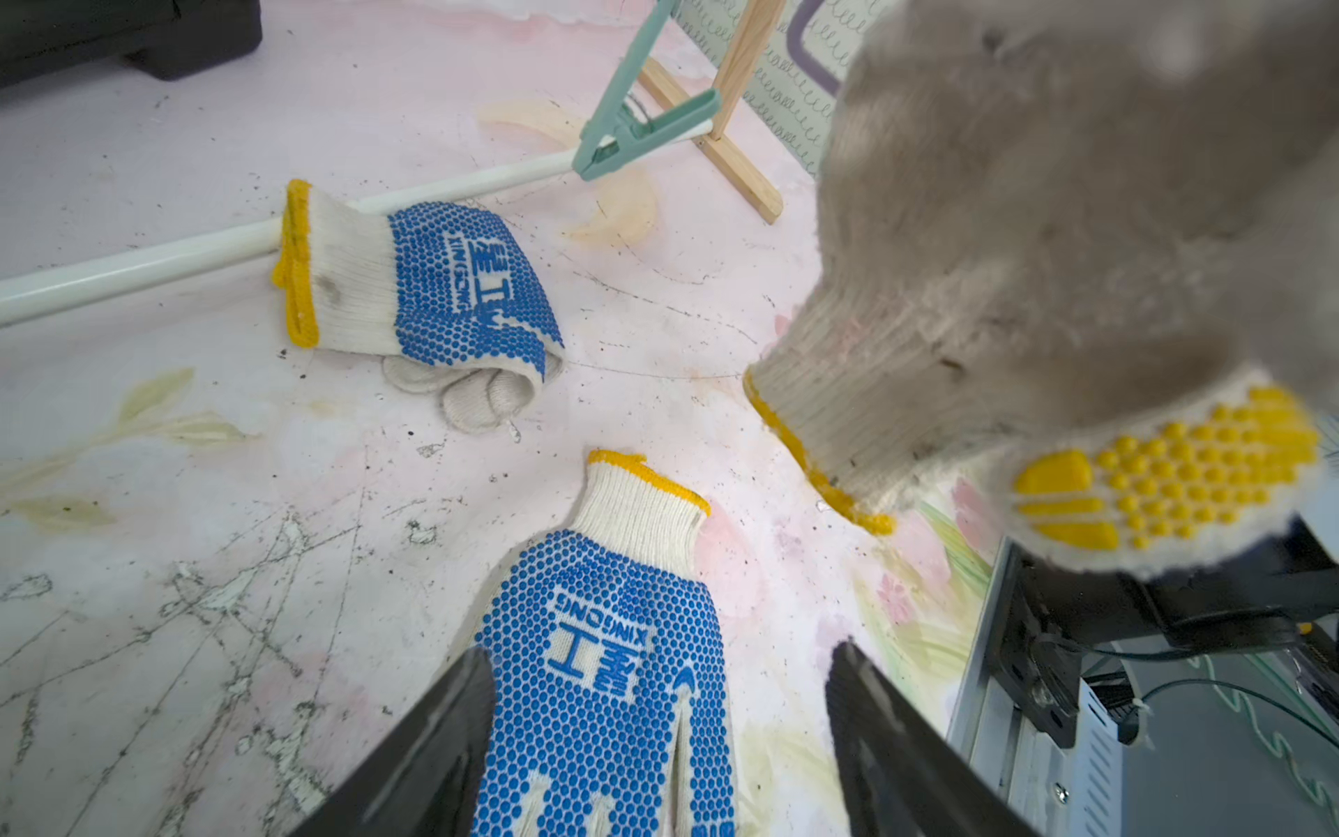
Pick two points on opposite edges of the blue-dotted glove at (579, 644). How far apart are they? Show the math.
Real size: about 11.5 cm
Edge pixels: (478, 644), (721, 644)
Apparent size = 721 - 478 = 243 px
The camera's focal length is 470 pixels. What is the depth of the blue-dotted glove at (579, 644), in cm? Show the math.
Distance = focal length * real size / apparent size = 470 * 11.5 / 243 = 22.2 cm
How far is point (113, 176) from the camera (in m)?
0.215
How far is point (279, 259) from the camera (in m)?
0.213
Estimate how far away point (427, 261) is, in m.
0.246
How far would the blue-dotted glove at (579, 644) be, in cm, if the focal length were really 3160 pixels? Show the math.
Distance = focal length * real size / apparent size = 3160 * 11.5 / 243 = 149.5 cm
